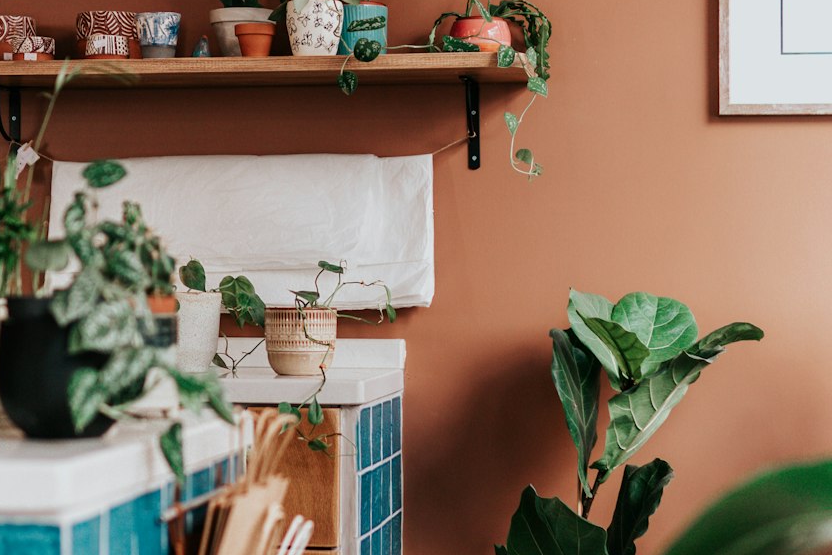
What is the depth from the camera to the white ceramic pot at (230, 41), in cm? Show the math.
Opposite edges: (209, 21), (269, 21)
Actual size parallel to the image plane ~ 11.4 cm
Size in the image = 269 - 209 = 60 px
Focal length ~ 1440 px
Depth = focal length * actual size / size in the image = 1440 * 11.4 / 60 = 273.6 cm
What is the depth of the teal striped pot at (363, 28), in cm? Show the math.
Opposite edges: (350, 4), (350, 54)
Actual size parallel to the image plane ~ 9.2 cm
Size in the image = 54 - 4 = 50 px
Depth = focal length * actual size / size in the image = 1440 * 9.2 / 50 = 265.0 cm
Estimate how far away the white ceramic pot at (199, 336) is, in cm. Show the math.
Opposite edges: (198, 290), (198, 372)
Actual size parallel to the image plane ~ 13.2 cm
Size in the image = 372 - 290 = 82 px
Depth = focal length * actual size / size in the image = 1440 * 13.2 / 82 = 231.8 cm
